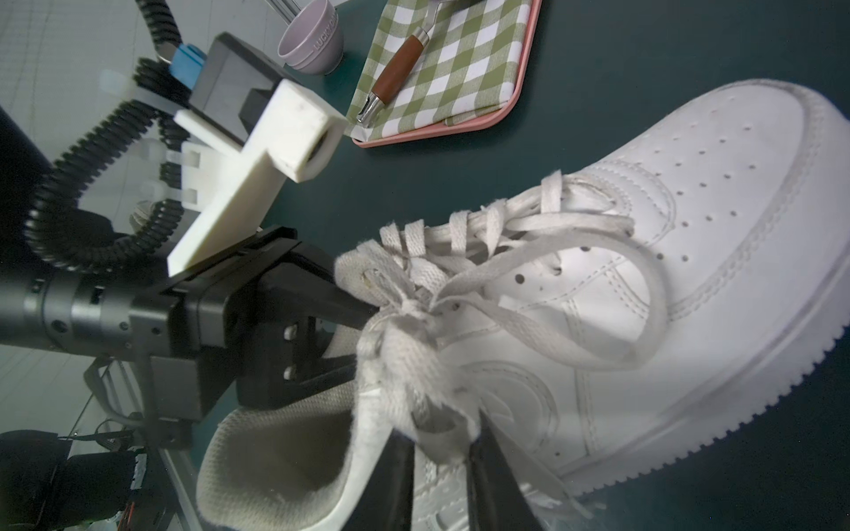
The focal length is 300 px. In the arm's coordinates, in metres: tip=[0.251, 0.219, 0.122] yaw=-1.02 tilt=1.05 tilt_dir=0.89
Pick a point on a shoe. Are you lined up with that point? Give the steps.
Shoe: pixel (621, 308)
Going straight down, the gripper lands at: (521, 433)
Gap right in the picture ≈ 0.064 m
Gap up in the picture ≈ 0.041 m
Picture right, in the arm's axes = (cos(yaw), sin(yaw)) = (cos(-1.02), sin(-1.02)) = (0.523, -0.852)
Picture up, in the arm's axes = (-sin(yaw), cos(yaw)) = (0.852, 0.523)
Move = gap right × picture right + gap up × picture up = 0.064 × (0.523, -0.852) + 0.041 × (0.852, 0.523) = (0.068, -0.033) m
Target = tip + move = (0.251, 0.219) + (0.068, -0.033) = (0.319, 0.186) m
Length of the move = √(0.068² + (-0.033)²) = 0.076 m
Lined up (within 0.02 m)? 0.076 ≥ 0.02, so no
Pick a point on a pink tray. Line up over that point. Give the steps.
Pink tray: pixel (438, 129)
Going straight down, the gripper lands at: (521, 433)
Gap right in the picture ≈ -0.041 m
Gap up in the picture ≈ 0.247 m
Picture right, in the arm's axes = (cos(yaw), sin(yaw)) = (cos(-1.02), sin(-1.02)) = (0.523, -0.852)
Picture up, in the arm's axes = (-sin(yaw), cos(yaw)) = (0.852, 0.523)
Move = gap right × picture right + gap up × picture up = -0.041 × (0.523, -0.852) + 0.247 × (0.852, 0.523) = (0.189, 0.164) m
Target = tip + move = (0.251, 0.219) + (0.189, 0.164) = (0.440, 0.383) m
Length of the move = √(0.189² + 0.164²) = 0.250 m
Lined up before the move (within 0.02 m)? 0.250 ≥ 0.02, so no
